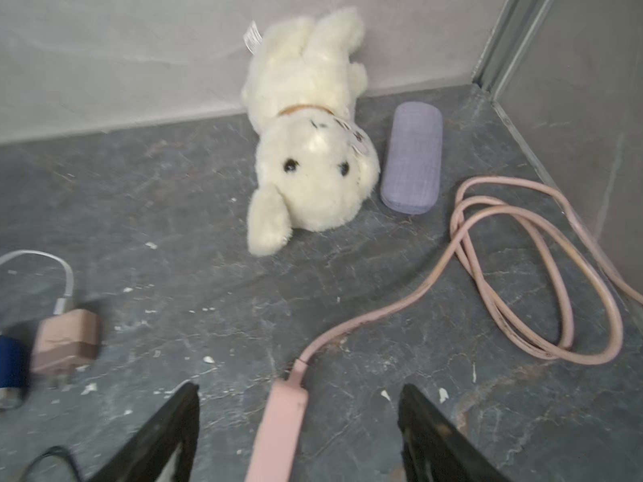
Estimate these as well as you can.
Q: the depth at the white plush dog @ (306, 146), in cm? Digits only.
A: 25.0
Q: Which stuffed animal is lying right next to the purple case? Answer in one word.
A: Dog
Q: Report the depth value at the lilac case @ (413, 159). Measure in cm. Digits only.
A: 31.7
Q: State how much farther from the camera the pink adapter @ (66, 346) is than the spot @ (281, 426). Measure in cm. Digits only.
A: 3.8
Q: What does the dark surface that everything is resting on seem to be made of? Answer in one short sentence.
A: It seems to be made of stone.
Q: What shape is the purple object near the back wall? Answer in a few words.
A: A rounded rectangle
